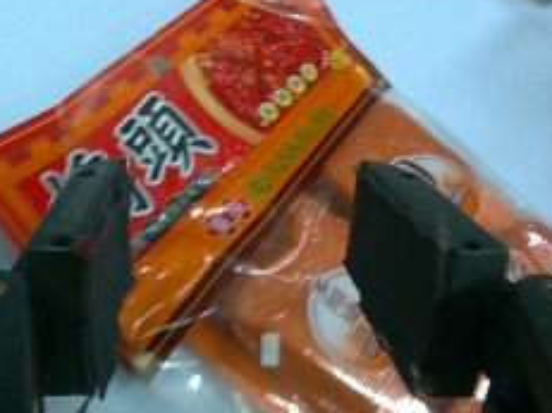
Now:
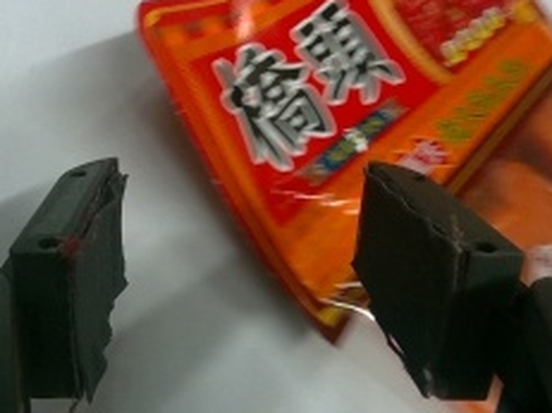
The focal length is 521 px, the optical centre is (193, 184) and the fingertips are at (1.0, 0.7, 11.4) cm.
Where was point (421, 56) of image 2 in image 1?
[236, 123]
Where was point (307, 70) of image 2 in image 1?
[129, 160]
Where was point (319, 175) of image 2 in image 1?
[138, 247]
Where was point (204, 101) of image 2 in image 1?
[30, 211]
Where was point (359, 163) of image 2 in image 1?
[172, 231]
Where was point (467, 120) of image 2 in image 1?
[272, 174]
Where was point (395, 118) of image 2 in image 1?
[208, 184]
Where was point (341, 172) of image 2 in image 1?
[154, 242]
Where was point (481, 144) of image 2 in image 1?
[281, 194]
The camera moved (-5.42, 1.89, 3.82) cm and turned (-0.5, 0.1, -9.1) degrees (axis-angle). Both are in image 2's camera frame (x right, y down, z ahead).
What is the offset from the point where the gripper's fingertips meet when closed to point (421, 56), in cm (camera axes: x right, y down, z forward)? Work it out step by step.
Match in image 1: (236, 123)
Lens distortion: small
With the camera's turn undone = (236, 123) rotated by (0.5, -0.1, 9.1) degrees = (245, 126)
Disparity in x = 245 − 421 = -176 px
Pixels from centre = 245 − 193 = 52 px
Depth = (focal length × move right − pixels from centre × move ahead) ÷ disparity = (521 × (-5.42) − 52 × 3.82) ÷ (-176) = (-2823.82 − 198.64) ÷ (-176) = -3022.46 ÷ (-176) = 17.2 cm
Right of the camera = (x − centre x) × depth ÷ focal length = (421 − 193) × 17.2 ÷ 521 = 7.5 cm
Down from the camera = (y − centre y) × depth ÷ focal length = (56 − 184) × 17.2 ÷ 521 = -4.2 cm
From the fingertips = (right, down, depth) − fingertips = (7.5, -4.2, 17.2) − (1.0, 0.7, 11.4) = (6.5, -4.9, 5.8) cm
Would the fingertips close on that exact spot? no
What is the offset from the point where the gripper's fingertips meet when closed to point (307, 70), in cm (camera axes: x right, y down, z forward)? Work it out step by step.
Match in image 1: (129, 160)
Lens distortion: small
With the camera's turn undone = (129, 160) rotated by (0.5, -0.1, 9.1) degrees = (133, 146)
Disparity in x = 133 − 307 = -174 px
Pixels from centre = 133 − 193 = -60 px
Depth = (focal length × move right − pixels from centre × move ahead) ÷ disparity = (521 × (-5.42) − (-60) × 3.82) ÷ (-174) = (-2823.82 − (-229.2)) ÷ (-174) = -2594.62 ÷ (-174) = 14.9 cm
Right of the camera = (x − centre x) × depth ÷ focal length = (307 − 193) × 14.9 ÷ 521 = 3.3 cm
Down from the camera = (y − centre y) × depth ÷ focal length = (70 − 184) × 14.9 ÷ 521 = -3.3 cm
From the fingertips = (right, down, depth) − fingertips = (3.3, -3.3, 14.9) − (1.0, 0.7, 11.4) = (2.3, -4.0, 3.5) cm
Would the fingertips close on that exact spot? no
